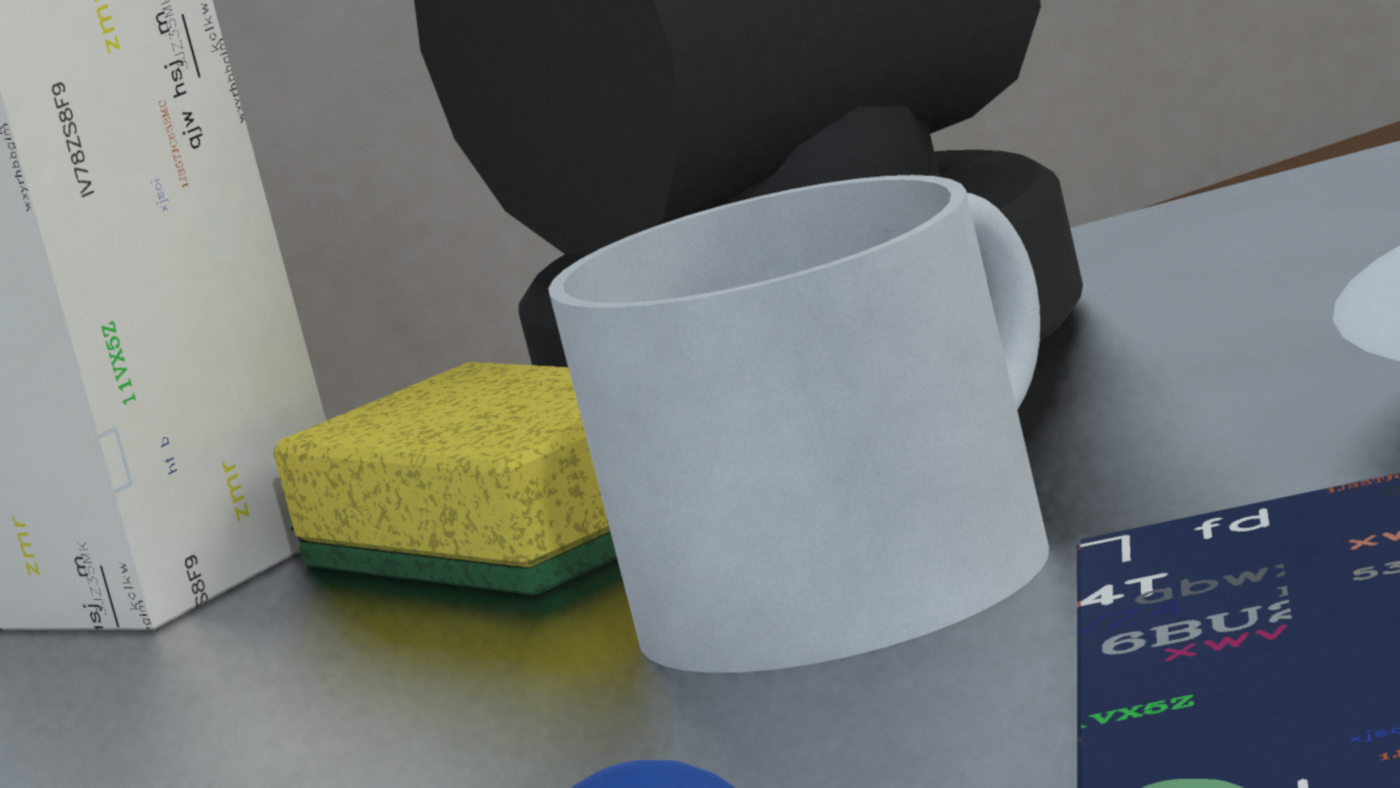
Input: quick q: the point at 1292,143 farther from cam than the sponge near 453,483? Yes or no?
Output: Yes.
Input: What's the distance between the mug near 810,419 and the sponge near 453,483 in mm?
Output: Roughly 139 mm.
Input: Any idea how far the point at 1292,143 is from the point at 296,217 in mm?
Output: Roughly 983 mm.
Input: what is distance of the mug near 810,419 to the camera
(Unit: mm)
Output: Roughly 854 mm.
